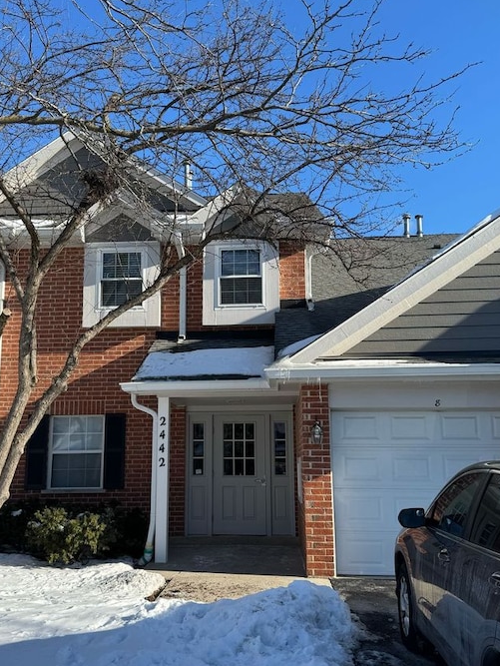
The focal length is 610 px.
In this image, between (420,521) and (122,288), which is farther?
(122,288)

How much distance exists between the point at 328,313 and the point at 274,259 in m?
1.38

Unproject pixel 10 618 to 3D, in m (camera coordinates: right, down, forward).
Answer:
(-2.13, 2.54, 5.25)

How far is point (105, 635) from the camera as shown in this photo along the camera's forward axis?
483 cm

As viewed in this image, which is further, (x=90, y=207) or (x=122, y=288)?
(x=122, y=288)

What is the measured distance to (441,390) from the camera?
319 inches

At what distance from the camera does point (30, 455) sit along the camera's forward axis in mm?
10120

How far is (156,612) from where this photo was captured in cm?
547

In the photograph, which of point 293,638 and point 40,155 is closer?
point 293,638

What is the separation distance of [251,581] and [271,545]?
2.53 m

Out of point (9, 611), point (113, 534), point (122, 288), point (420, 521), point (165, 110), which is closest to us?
point (420, 521)

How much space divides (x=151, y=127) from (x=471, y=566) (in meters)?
5.63

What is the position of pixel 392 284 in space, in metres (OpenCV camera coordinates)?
(2.73, -0.93, 11.90)

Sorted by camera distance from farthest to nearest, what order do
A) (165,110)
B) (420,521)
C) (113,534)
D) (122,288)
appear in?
(122,288), (113,534), (165,110), (420,521)

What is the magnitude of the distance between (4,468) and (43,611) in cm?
272

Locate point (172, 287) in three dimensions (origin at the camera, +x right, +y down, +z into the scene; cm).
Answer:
(-140, -82, 1099)

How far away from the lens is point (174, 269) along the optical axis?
837cm

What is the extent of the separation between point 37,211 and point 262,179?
5232 mm

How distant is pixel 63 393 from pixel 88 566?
10.9 feet

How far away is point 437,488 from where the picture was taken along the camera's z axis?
7.87 m

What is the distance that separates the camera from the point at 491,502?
11.9ft

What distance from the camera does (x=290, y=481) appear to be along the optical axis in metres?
10.8

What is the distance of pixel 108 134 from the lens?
22.6 feet
